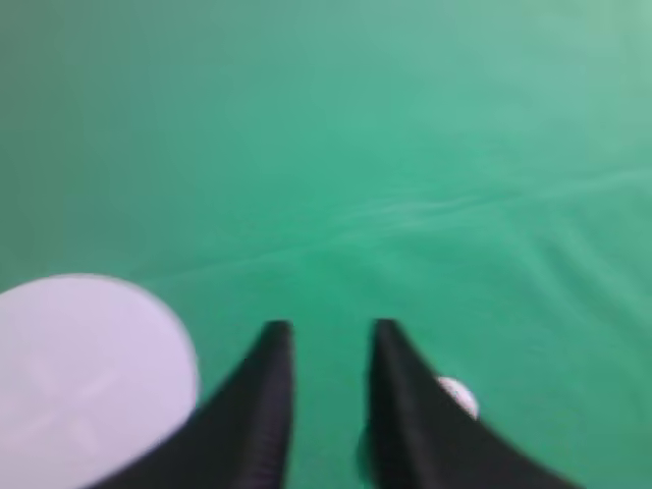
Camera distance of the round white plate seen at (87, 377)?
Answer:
I'd estimate 24.3 cm.
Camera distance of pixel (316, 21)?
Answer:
I'd estimate 27.3 cm.
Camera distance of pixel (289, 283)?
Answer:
I'd estimate 27.0 cm.
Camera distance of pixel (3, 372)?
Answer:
I'd estimate 23.2 cm.
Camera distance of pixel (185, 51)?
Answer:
I'd estimate 26.0 cm.
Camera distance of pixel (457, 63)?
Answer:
I'd estimate 28.8 cm.
